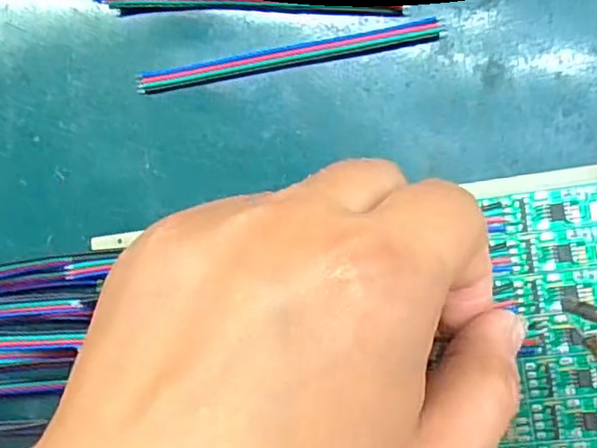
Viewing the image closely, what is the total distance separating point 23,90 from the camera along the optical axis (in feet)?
0.71

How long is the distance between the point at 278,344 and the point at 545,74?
126 millimetres

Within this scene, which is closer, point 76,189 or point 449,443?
point 449,443

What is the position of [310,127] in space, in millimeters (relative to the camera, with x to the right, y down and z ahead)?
(4, -30, 199)

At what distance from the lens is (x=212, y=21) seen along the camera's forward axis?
0.20 metres

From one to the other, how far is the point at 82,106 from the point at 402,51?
107 millimetres

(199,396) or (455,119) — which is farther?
(455,119)

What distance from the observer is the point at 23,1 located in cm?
21.6

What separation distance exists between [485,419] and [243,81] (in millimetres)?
125

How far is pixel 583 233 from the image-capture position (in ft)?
0.60

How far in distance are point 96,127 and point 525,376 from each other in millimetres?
157

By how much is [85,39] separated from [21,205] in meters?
0.06

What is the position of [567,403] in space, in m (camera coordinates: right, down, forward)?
(0.077, 0.051, 0.181)

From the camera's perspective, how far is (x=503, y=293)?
18.5 centimetres

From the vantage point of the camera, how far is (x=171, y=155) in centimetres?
20.7

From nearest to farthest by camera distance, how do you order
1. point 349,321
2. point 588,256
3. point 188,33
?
point 349,321, point 588,256, point 188,33

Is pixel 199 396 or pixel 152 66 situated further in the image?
pixel 152 66

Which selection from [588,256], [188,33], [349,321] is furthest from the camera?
[188,33]

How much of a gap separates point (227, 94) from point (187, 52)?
20 millimetres

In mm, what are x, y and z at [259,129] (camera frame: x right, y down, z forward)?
(-12, -30, 201)

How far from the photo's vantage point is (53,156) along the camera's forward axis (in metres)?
0.21

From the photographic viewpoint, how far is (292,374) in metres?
0.11

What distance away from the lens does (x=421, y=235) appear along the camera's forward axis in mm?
124
